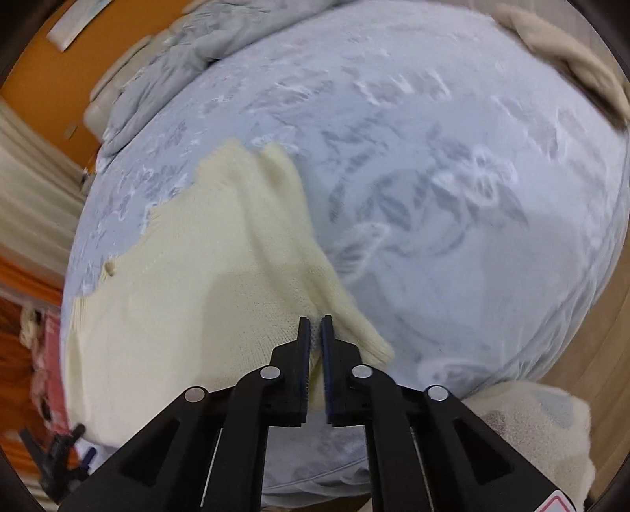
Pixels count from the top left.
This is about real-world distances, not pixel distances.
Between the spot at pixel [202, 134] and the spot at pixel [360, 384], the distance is 45.1 cm.
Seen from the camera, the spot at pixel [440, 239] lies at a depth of 14.9 cm.
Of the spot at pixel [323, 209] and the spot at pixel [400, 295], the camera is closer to the spot at pixel [400, 295].
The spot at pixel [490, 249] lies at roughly 13.2 cm from the camera.
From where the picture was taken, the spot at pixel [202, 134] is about 35.9 cm away.
